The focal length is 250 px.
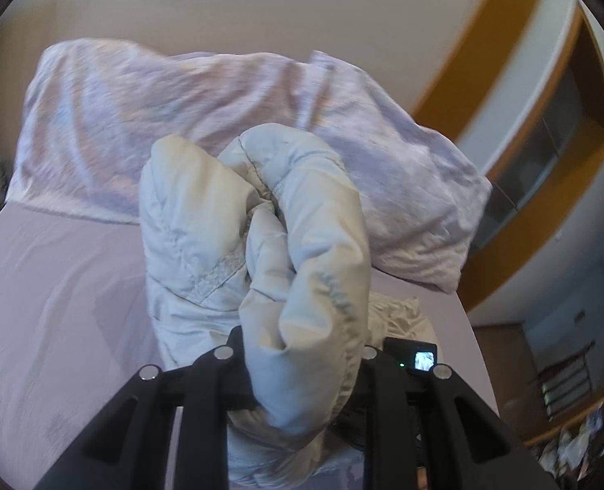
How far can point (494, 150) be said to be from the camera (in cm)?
54.8

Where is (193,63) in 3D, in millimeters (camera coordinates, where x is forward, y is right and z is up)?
(274, -160, 271)

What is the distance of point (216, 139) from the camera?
1.108ft

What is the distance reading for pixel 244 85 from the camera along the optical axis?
12.58 inches

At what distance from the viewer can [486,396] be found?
1.352 ft

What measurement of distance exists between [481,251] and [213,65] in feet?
5.74

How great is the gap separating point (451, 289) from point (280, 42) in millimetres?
735

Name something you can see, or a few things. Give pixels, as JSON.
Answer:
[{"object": "jacket", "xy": [297, 240]}, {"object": "lilac bed sheet", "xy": [54, 305]}, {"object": "orange-framed window", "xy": [541, 150]}]

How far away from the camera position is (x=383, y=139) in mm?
405

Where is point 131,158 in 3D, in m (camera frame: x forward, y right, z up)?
(0.297, -0.257, 0.132)

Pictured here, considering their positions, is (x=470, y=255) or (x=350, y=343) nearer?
(x=350, y=343)

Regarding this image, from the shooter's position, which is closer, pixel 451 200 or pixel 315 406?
pixel 315 406

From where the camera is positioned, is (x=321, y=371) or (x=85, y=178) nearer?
(x=321, y=371)

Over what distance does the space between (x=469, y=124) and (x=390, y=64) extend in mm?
280

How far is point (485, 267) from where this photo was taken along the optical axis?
1.32m

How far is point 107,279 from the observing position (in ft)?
0.87

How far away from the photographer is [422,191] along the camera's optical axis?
0.45m

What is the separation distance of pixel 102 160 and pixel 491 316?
97.55 inches
